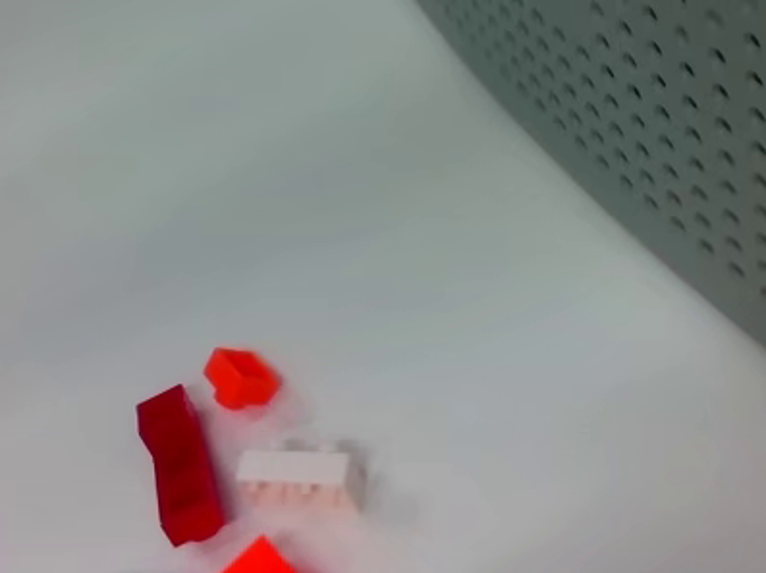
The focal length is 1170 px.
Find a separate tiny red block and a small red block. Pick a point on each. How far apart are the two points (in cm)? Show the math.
Separate tiny red block: pixel (240, 375), depth ~ 33.7 cm
Small red block: pixel (172, 433), depth ~ 33.4 cm
Gap across the image ~ 2.4 cm
Depth gap = 33.7 - 33.4 = 0.3 cm
Straight-line distance = sqrt(gap across the image**2 + depth gap**2) = sqrt(2.4**2 + 0.3**2) = 2.4 cm
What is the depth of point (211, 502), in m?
0.313
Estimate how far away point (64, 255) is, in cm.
41.6
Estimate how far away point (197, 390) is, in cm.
35.5
